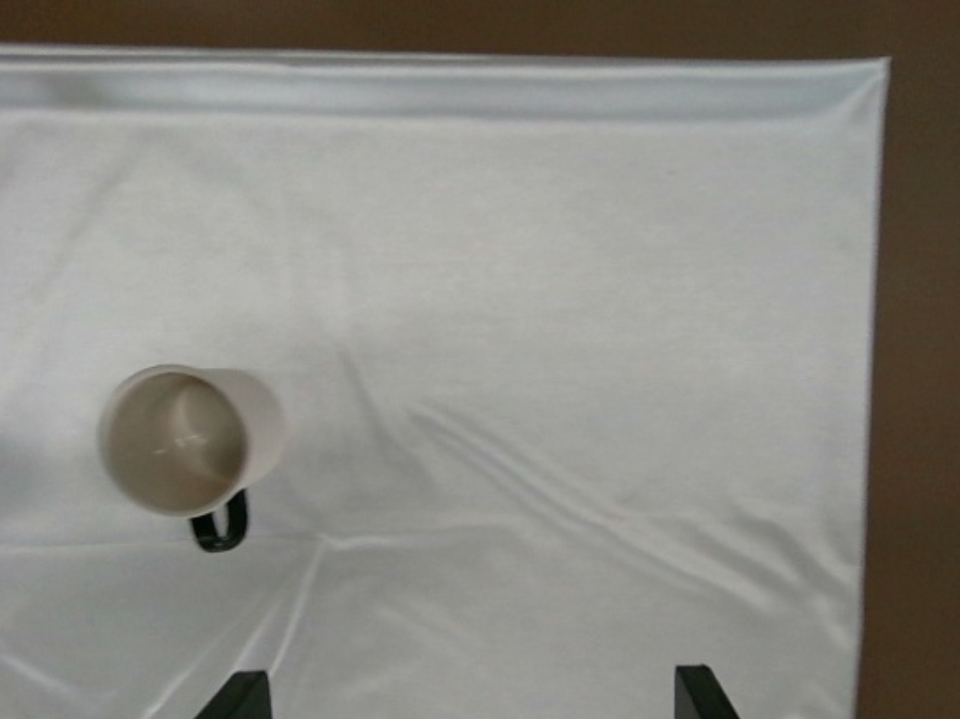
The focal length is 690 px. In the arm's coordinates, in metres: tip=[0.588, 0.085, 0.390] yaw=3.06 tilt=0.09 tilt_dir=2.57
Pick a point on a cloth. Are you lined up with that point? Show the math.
Cloth: pixel (571, 301)
Spot straight below the gripper: (465, 445)
Error right in the image ≈ 0.072 m
Error up in the image ≈ 0.095 m
Image right, in the arm's axes = (cos(yaw), sin(yaw)) = (cos(3.06), sin(3.06)) = (-0.997, 0.082)
Image up, in the arm's axes = (-sin(yaw), cos(yaw)) = (-0.082, -0.997)
Move = error right · image right + error up · image up = 0.072 · (-0.997, 0.082) + 0.095 · (-0.082, -0.997) = (-0.080, -0.089) m
Target = tip + move = (0.588, 0.085) + (-0.080, -0.089) = (0.508, -0.004) m
Distance to move = √((-0.080)² + (-0.089)²) = 0.120 m
Lined up (within 0.02 m)? 0.120 ≥ 0.02, so no
